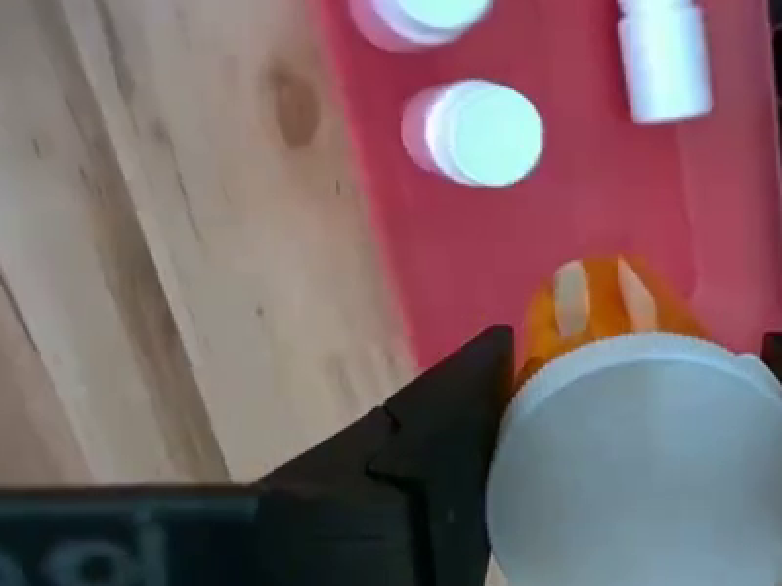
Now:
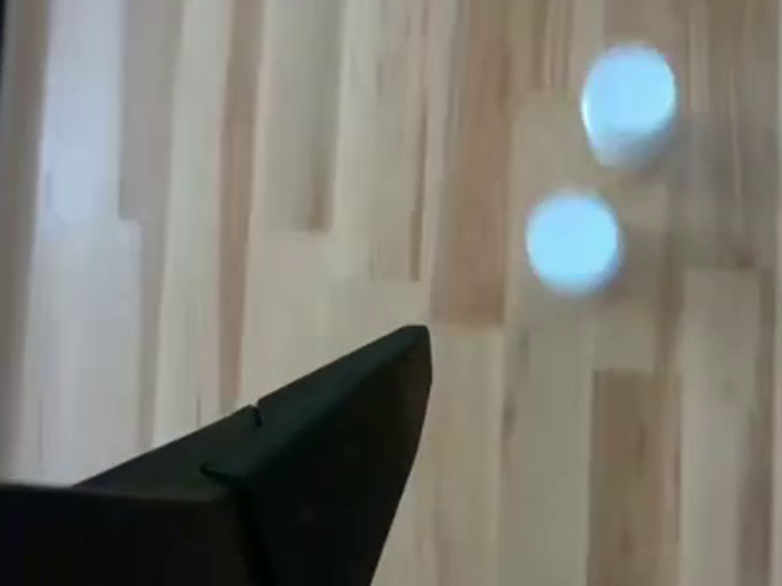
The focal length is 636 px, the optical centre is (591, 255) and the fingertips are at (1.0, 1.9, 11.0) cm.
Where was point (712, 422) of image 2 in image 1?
[29, 204]
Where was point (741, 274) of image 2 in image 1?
out of view
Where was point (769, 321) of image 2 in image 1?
[65, 43]
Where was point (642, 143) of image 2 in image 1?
out of view
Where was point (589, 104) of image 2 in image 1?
out of view
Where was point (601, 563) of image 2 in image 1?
out of view
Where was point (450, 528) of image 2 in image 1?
out of view
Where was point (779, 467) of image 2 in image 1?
[155, 247]
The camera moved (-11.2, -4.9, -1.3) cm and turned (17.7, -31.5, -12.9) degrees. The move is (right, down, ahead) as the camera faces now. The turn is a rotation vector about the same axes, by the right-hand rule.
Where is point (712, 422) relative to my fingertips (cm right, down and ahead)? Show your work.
In image 1: (29, 204)
Lens distortion: small
Without the rotation = (29, 204) rotated by (-17.7, 31.5, 12.9) degrees = (477, 333)
Parallax in x = 477 − 712 = -235 px
Pixels from centre = 477 − 591 = -114 px
Depth = (focal length × move right − pixels from centre × move ahead) ÷ parallax = (636 × (-11.2) − (-114) × (-1.3)) ÷ (-235) = (-7123.2 − 148.2) ÷ (-235) = -7271.4 ÷ (-235) = 30.9 cm
Right of the camera = (x − centre x) × depth ÷ focal length = (712 − 591) × 30.9 ÷ 636 = 5.9 cm
Down from the camera = (y − centre y) × depth ÷ focal length = (422 − 255) × 30.9 ÷ 636 = 8.1 cm
From the fingertips = (right, down, depth) − fingertips = (5.9, 8.1, 30.9) − (1.0, 1.9, 11.0) = (4.9, 6.2, 19.9) cm
Would the fingertips close on that exact spot? no
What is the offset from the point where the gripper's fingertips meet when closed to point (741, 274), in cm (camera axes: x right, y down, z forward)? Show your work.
In image 1: out of view, so can't triangulate
Estimated depth ≈ 30.9 cm
Right of the camera = (x − centre x) × depth ÷ focal length = (741 − 591) × 30.9 ÷ 636 = 7.3 cm
Down from the camera = (y − centre y) × depth ÷ focal length = (274 − 255) × 30.9 ÷ 636 = 0.9 cm
From the fingertips = (right, down, depth) − fingertips = (7.3, 0.9, 30.9) − (1.0, 1.9, 11.0) = (6.3, -1.0, 19.9) cm
Would the fingertips close on that exact spot? no
